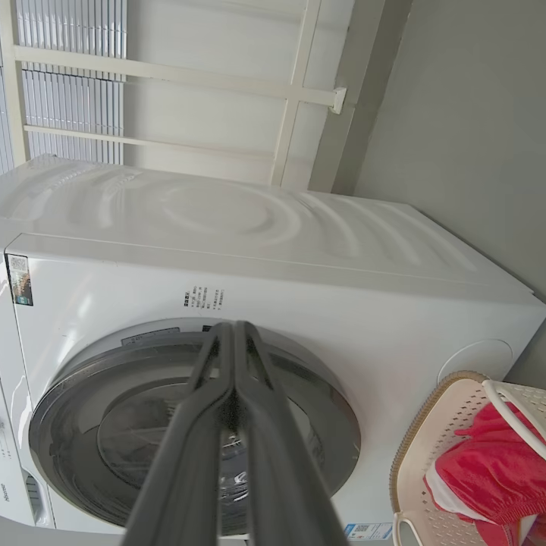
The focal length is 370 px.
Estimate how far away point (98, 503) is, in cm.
61.9
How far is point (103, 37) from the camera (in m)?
1.16
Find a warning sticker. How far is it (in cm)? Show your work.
Location: (203, 298)
Endpoints: (184, 295), (223, 300)
Size in pixels = √((223 − 184)² + (300 − 295)²) = 39 px
Actual size ≈ 4.7 cm
Depth = focal length × actual size / size in pixels = 370 × 4.7 / 39 = 44.6 cm
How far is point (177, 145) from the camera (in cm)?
135.3
